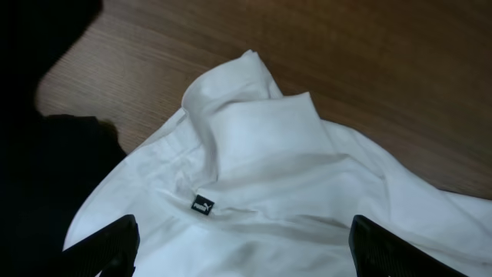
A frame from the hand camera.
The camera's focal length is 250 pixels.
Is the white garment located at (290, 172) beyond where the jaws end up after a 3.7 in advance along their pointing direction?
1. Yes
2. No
1

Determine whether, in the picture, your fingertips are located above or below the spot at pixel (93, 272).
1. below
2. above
2

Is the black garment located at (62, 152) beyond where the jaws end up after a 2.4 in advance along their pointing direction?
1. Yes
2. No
1

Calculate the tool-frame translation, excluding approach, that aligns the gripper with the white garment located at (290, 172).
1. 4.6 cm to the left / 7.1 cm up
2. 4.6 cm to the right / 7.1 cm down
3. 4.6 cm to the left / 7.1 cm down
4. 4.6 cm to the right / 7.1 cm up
2

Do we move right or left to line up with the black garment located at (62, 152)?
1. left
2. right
1

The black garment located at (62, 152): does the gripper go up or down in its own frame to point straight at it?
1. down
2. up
1

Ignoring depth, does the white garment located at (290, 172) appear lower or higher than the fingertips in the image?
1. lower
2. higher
2

